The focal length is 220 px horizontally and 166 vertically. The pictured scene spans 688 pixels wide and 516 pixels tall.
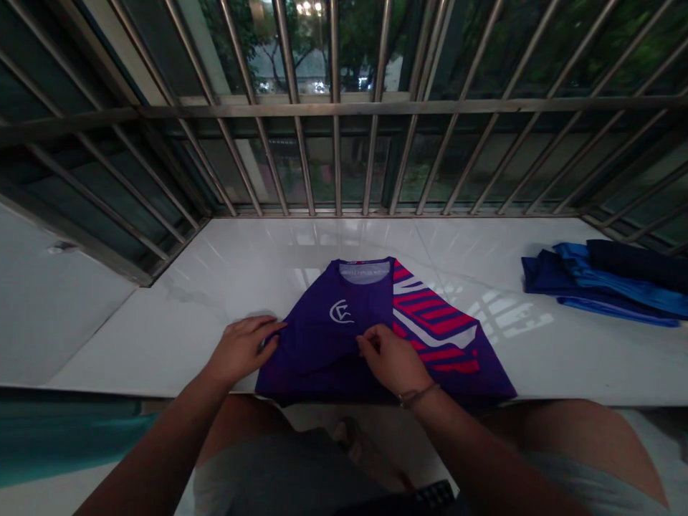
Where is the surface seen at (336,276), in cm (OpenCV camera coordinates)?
(-2.2, 6.7, 61.5)

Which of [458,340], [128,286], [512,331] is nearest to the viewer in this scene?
[458,340]

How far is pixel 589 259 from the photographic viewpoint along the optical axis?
535 mm

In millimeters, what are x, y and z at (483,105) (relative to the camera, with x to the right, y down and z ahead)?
(331, -479, 516)

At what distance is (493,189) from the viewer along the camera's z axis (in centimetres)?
75.1

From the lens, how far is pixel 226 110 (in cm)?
52.5

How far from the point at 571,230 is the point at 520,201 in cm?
26.7

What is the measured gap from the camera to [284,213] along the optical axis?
831mm

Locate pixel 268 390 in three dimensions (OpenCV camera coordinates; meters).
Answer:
(-0.141, 0.323, 0.423)

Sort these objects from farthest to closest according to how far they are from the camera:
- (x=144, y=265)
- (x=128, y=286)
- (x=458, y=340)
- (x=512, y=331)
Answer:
(x=512, y=331), (x=144, y=265), (x=128, y=286), (x=458, y=340)

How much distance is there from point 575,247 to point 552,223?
1.415ft

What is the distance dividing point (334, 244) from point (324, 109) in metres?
0.643

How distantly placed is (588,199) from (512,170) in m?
0.432

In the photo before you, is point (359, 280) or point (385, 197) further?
point (385, 197)

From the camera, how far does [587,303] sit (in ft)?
1.757

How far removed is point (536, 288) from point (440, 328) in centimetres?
30.3

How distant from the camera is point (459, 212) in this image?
2.789ft

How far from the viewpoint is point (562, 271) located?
573 mm

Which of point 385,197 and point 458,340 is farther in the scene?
point 385,197

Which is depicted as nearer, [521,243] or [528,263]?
[528,263]

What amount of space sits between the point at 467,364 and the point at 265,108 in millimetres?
861

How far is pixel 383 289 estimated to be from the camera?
58.5 cm

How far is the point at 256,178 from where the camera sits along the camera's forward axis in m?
2.019
